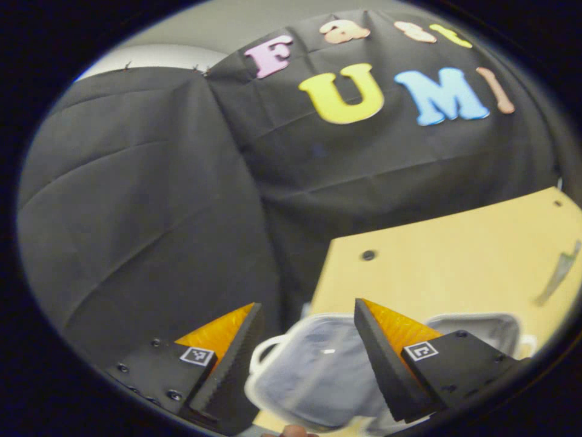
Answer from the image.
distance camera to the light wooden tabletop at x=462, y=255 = 382 millimeters
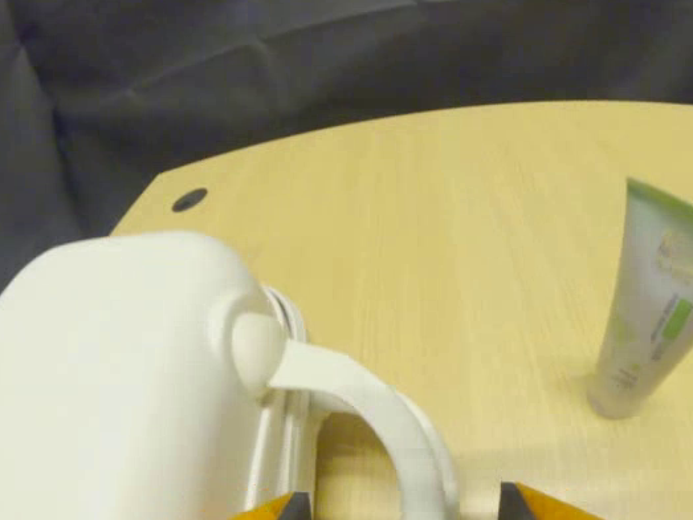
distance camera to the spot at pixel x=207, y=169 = 652 millimeters
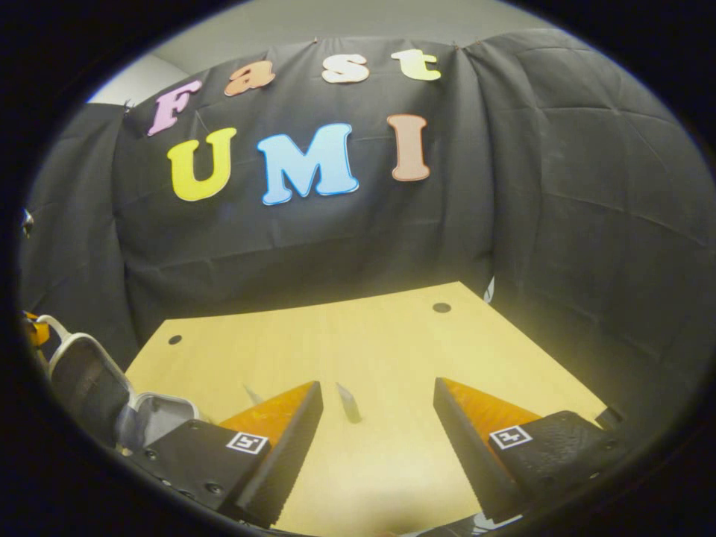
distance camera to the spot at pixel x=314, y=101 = 694 millimeters
